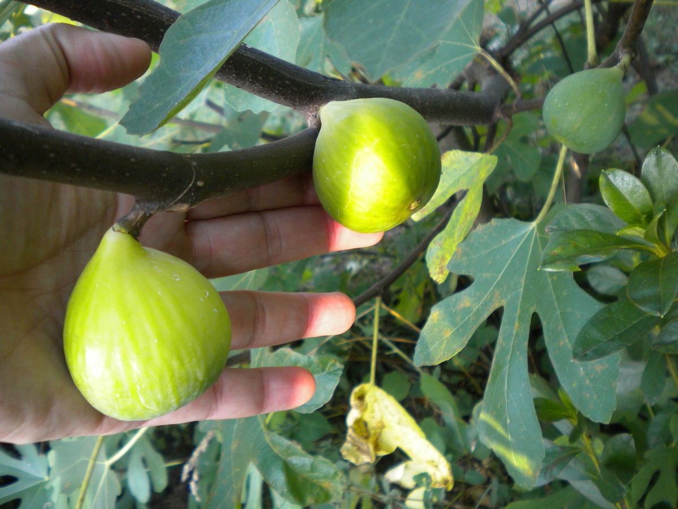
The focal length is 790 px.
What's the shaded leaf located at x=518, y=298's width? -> 4.7 inches.
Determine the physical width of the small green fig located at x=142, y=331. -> 2.2 inches.
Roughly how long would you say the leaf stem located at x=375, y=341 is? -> 1.9 inches.
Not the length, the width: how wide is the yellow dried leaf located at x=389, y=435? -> 1.4 inches.
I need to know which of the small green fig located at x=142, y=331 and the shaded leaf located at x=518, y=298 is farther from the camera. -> The shaded leaf.
